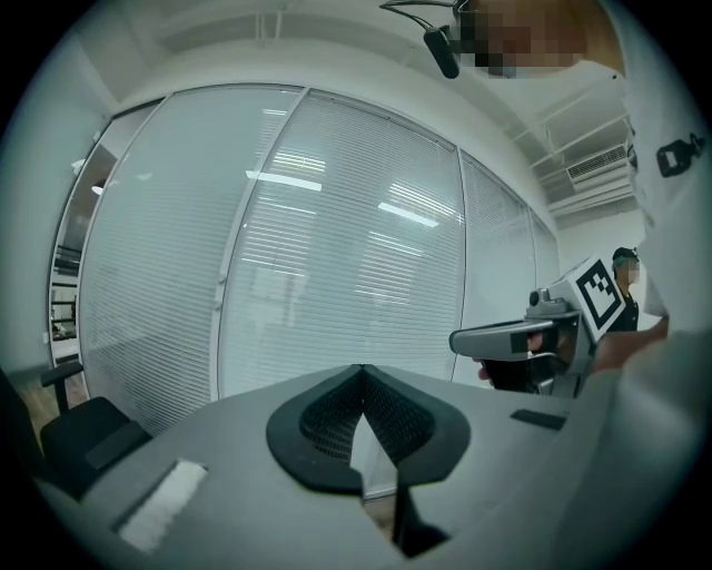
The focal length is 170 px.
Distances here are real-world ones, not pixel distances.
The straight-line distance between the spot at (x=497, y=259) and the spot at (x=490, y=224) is 26 cm.
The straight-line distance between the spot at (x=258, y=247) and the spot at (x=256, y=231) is 7 cm.
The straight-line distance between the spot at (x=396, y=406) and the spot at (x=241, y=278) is 67 cm.
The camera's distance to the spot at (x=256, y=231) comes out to 58 cm.
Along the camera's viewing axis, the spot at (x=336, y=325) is 65 cm out.
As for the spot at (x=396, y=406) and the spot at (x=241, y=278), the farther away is the spot at (x=241, y=278).
